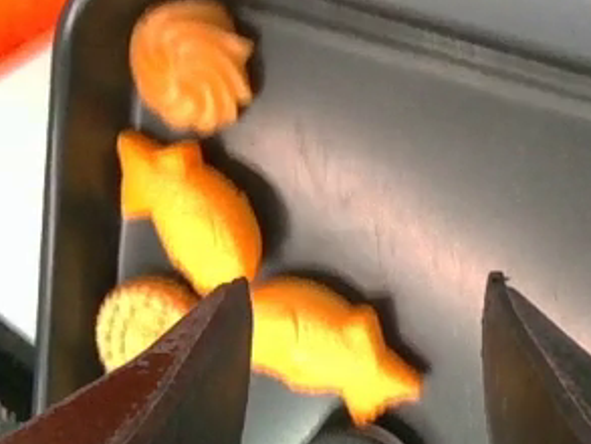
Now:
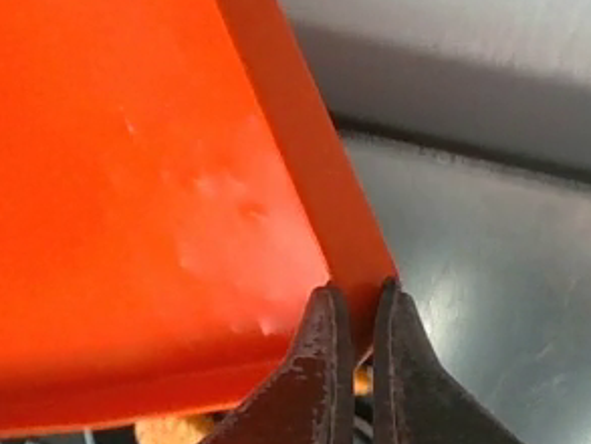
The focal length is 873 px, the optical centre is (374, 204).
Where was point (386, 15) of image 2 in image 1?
out of view
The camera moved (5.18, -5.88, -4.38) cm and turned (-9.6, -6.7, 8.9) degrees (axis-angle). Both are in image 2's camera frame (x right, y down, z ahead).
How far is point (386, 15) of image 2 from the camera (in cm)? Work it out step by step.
Same point in image 1: out of view, so can't triangulate
Estimated depth ≈ 24.8 cm
